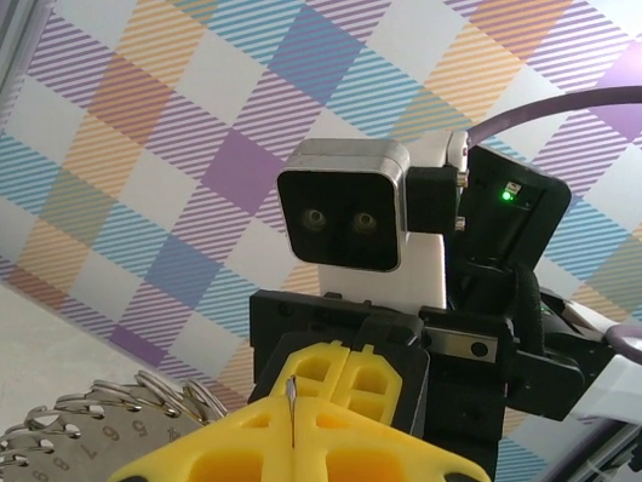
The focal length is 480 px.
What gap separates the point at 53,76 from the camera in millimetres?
599

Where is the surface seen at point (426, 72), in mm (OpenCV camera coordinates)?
(131, -210, 600)

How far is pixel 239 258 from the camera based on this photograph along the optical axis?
68.1cm

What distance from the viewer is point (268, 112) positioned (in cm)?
61.6

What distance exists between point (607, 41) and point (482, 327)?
1.858 feet

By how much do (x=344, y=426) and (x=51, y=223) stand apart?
2.325ft

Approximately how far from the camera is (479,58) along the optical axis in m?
0.59

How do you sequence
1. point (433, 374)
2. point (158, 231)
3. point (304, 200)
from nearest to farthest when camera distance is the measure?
point (304, 200) → point (433, 374) → point (158, 231)

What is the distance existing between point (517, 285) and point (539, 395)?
0.06 m

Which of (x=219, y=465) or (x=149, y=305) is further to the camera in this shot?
(x=149, y=305)

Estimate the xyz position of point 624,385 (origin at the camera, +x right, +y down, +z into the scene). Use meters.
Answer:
(0.178, 0.085, 0.289)

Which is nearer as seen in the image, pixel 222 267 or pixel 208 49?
pixel 208 49

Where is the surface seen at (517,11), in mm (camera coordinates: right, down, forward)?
(233, -273, 578)

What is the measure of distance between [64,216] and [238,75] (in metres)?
0.32

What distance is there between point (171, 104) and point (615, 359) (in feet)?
1.81

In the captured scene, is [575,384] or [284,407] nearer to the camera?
[284,407]

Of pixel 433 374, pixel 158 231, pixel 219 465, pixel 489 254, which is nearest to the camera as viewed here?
pixel 219 465

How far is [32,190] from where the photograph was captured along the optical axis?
648 mm

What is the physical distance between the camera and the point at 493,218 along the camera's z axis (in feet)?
0.77

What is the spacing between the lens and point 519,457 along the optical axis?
0.79m

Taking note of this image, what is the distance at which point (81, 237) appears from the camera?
0.67 meters

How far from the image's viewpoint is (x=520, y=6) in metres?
0.58

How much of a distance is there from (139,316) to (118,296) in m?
0.04
